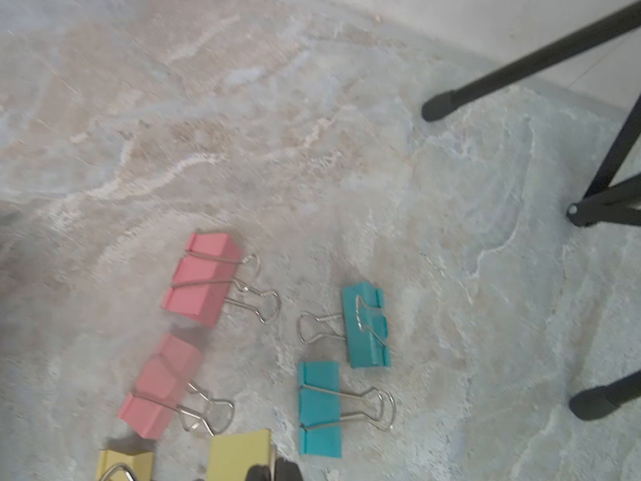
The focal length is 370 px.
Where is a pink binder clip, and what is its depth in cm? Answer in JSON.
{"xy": [205, 276], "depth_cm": 21.9}
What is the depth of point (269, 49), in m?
0.301
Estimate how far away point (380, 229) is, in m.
0.276
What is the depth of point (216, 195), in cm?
25.7
